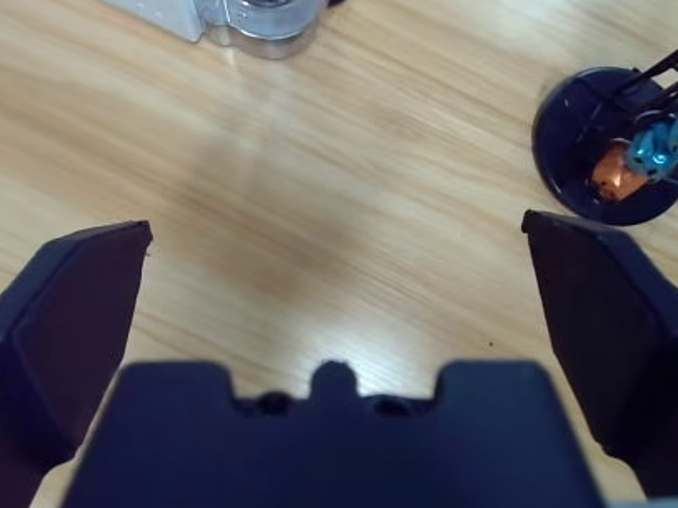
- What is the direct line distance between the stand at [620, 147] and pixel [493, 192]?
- 8 cm
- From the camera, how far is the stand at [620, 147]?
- 29 cm
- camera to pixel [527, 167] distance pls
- 34 cm
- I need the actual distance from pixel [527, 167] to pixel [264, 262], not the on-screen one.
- 19 cm
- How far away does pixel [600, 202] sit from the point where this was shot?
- 32 cm
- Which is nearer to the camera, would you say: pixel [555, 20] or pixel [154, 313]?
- Pixel [154, 313]
